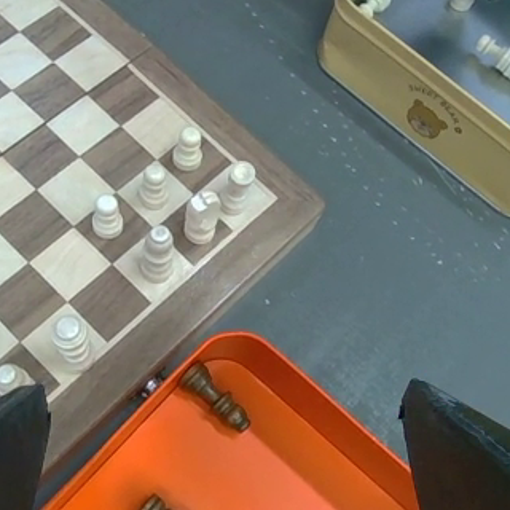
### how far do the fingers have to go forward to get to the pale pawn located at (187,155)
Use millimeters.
About 205 millimeters.

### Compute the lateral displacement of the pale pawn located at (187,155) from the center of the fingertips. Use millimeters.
20 millimeters to the left.

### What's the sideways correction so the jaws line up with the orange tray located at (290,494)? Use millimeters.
36 millimeters to the right.

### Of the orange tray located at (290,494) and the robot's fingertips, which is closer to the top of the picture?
The robot's fingertips.

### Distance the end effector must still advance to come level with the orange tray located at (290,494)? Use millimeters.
About 56 millimeters.

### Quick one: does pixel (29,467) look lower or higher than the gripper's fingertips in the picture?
Lower.

